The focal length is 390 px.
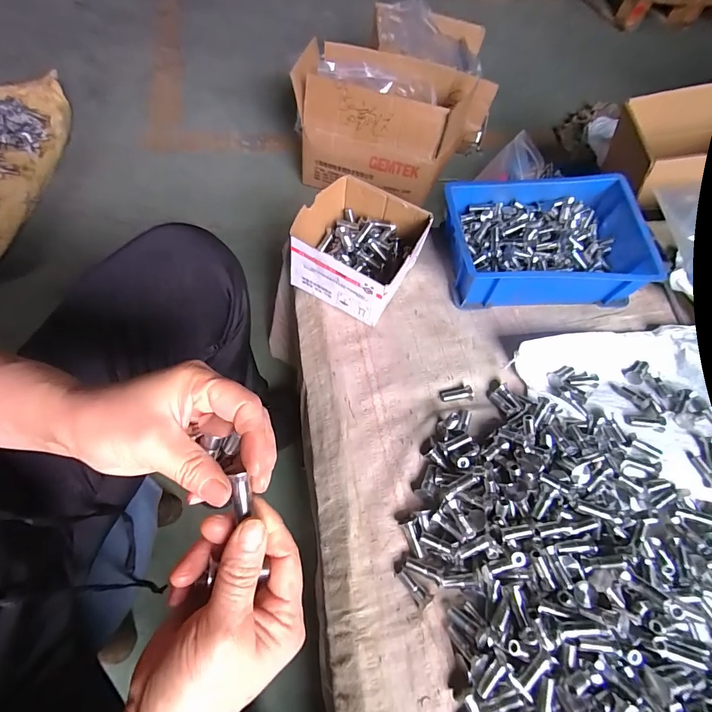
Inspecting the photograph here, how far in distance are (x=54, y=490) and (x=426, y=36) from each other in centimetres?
128.5

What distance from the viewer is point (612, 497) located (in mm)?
398

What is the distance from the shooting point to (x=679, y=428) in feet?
1.518

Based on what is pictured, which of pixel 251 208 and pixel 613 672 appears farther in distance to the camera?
pixel 251 208

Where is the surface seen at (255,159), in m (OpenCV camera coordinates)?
(-0.306, -0.596, 1.179)

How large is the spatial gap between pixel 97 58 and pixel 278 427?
158.2 centimetres

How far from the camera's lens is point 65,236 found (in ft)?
3.029

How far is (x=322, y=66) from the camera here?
3.062 feet

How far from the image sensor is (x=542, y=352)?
482mm

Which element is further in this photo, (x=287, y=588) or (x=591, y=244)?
(x=591, y=244)

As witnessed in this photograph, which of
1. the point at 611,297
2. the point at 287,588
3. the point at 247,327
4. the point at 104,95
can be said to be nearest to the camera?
the point at 287,588

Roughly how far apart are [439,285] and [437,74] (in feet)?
2.658

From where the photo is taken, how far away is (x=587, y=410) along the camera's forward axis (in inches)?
18.67

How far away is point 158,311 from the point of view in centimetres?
36.1

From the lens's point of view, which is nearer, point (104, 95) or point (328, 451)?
point (328, 451)

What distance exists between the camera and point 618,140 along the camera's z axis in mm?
897

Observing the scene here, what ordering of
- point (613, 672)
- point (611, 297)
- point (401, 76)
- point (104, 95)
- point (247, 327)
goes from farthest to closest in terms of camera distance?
point (104, 95), point (401, 76), point (611, 297), point (247, 327), point (613, 672)

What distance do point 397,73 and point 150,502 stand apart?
1.121m

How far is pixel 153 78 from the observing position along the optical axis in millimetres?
1374

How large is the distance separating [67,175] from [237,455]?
3.928ft

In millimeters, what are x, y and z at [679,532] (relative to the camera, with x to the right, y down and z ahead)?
(333, 182, 399)

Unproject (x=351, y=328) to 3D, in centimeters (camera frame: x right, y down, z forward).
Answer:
(-0.6, -3.6, 49.4)

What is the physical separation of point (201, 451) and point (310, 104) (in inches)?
38.99
